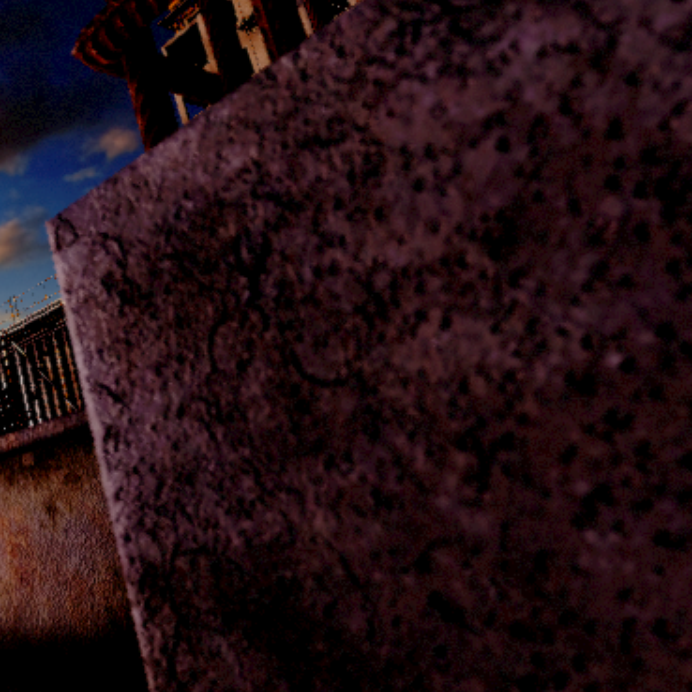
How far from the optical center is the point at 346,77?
1.05ft

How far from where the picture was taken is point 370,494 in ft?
1.14

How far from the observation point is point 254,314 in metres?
0.37

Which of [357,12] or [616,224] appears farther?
[357,12]

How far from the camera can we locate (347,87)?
321 millimetres

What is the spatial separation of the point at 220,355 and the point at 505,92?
0.23m

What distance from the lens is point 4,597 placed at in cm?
106

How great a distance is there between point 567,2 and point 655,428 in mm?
186

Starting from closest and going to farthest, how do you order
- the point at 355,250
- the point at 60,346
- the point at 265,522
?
the point at 355,250 → the point at 265,522 → the point at 60,346

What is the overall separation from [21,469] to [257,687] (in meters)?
0.78

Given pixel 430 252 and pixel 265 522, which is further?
pixel 265 522

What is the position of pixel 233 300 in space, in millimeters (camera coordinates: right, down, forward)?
(-73, -29, 378)

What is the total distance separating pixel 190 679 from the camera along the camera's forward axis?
1.43 feet

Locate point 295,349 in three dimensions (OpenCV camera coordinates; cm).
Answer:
(-3, 0, 36)

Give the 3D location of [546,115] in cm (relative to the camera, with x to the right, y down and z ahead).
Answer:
(9, -11, 28)

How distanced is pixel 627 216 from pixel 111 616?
3.00 ft

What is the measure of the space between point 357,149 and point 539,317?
13 cm

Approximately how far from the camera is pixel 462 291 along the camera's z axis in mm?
308

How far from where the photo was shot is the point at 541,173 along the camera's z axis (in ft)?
0.93

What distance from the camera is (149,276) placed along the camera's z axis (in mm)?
413

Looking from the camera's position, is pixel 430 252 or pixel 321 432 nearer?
pixel 430 252

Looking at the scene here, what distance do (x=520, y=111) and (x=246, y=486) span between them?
27cm

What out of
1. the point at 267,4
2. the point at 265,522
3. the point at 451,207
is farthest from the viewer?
the point at 267,4
